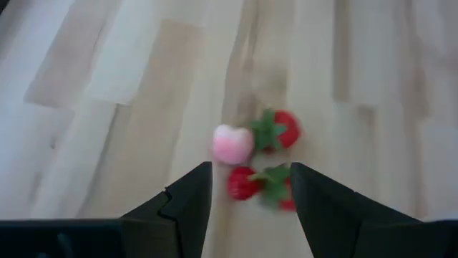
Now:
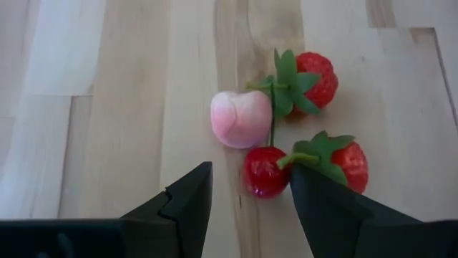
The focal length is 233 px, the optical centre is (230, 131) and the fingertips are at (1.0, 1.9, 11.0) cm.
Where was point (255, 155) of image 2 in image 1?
[238, 170]
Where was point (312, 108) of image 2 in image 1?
[280, 147]
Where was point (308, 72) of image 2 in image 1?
[281, 124]
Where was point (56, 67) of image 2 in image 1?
[110, 81]
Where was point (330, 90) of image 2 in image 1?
[294, 137]
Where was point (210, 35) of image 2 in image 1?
[223, 80]
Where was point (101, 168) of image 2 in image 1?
[127, 161]
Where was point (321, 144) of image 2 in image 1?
[278, 172]
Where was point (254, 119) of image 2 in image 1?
[241, 147]
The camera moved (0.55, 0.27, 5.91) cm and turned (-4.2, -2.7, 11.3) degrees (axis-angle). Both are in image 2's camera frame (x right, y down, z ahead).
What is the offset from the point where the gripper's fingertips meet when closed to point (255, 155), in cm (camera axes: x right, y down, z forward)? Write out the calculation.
Same point in image 1: (238, 170)
Lens distortion: small
Without the rotation = (238, 170) rotated by (4.2, 2.7, -11.3) degrees = (255, 149)
Parallax in y = 149 − 155 = -6 px, too small to triangulate
Estimated depth ≈ 11.4 cm
Right of the camera = (x − centre x) × depth ÷ focal length = (255 − 230) × 11.4 ÷ 233 = 1.2 cm
Down from the camera = (y − centre y) × depth ÷ focal length = (155 − 131) × 11.4 ÷ 233 = 1.2 cm
From the fingertips = (right, down, depth) − fingertips = (1.2, 1.2, 11.4) − (1.0, 1.9, 11.0) = (0.2, -0.7, 0.4) cm
Would closing now pinch that exact spot? maybe
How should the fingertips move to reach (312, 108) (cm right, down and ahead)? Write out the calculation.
Same point in image 1: (280, 147)
Lens distortion: small
Without the rotation = (280, 147) rotated by (4.2, 2.7, -11.3) degrees = (292, 119)
Parallax in x = 292 − 312 = -20 px
Pixels from centre = 292 − 230 = 62 px
Depth = (focal length × move right − pixels from centre × move ahead) ÷ parallax = (233 × 0.55 − 62 × 5.91) ÷ (-20) = (128.15 − 366.42) ÷ (-20) = -238.27 ÷ (-20) = 11.9 cm
Right of the camera = (x − centre x) × depth ÷ focal length = (312 − 230) × 11.9 ÷ 233 = 4.2 cm
Down from the camera = (y − centre y) × depth ÷ focal length = (108 − 131) × 11.9 ÷ 233 = -1.2 cm
From the fingertips = (right, down, depth) − fingertips = (4.2, -1.2, 11.9) − (1.0, 1.9, 11.0) = (3.2, -3.1, 0.9) cm
Would closing now pinch that exact spot? no
